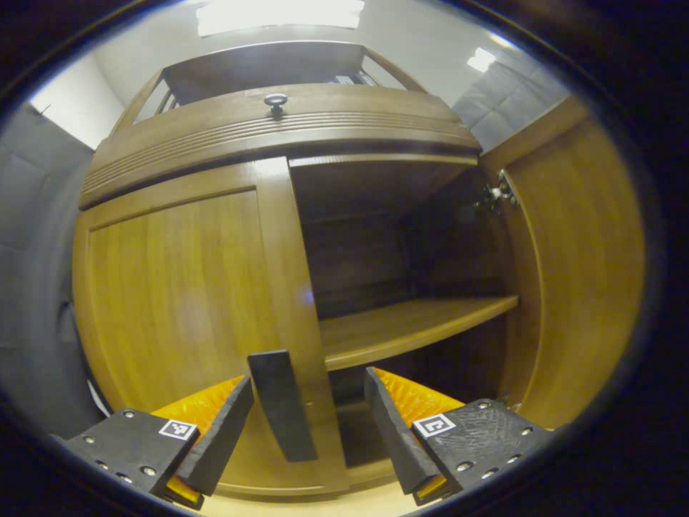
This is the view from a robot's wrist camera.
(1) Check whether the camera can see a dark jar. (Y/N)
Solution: N
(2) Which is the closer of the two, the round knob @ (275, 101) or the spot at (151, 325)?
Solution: the spot at (151, 325)
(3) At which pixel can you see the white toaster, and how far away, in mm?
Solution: This image doesn't seem to have a white toaster in it.
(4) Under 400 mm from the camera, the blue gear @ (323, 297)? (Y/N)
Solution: I don't see a blue gear.
